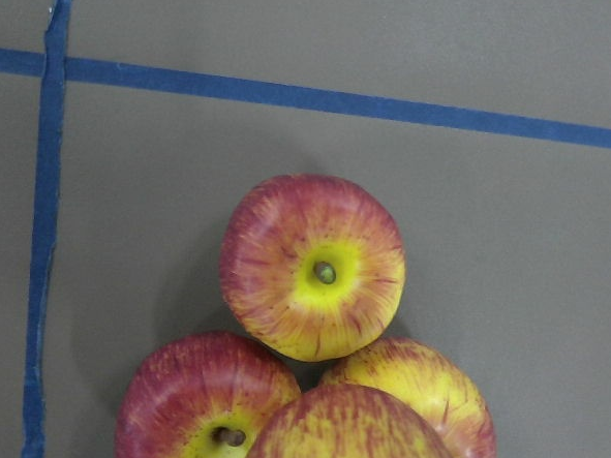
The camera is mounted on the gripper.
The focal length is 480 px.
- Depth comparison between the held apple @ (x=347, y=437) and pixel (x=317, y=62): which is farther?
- My answer is pixel (x=317, y=62).
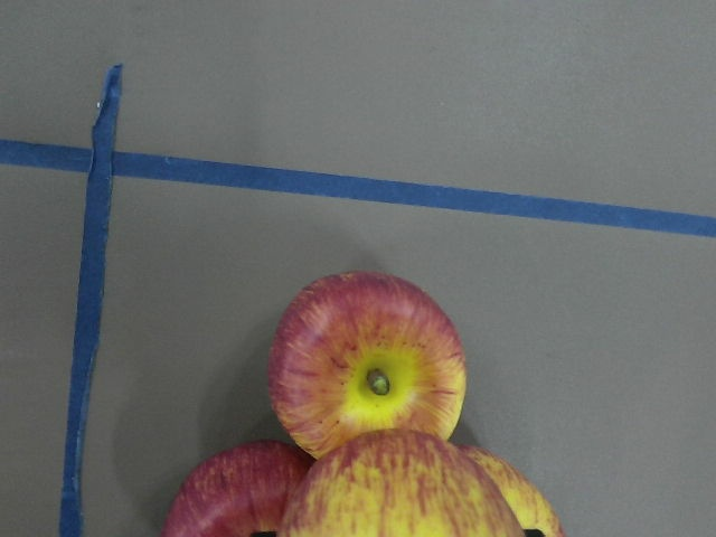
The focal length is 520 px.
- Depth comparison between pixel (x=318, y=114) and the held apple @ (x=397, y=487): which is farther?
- My answer is pixel (x=318, y=114).
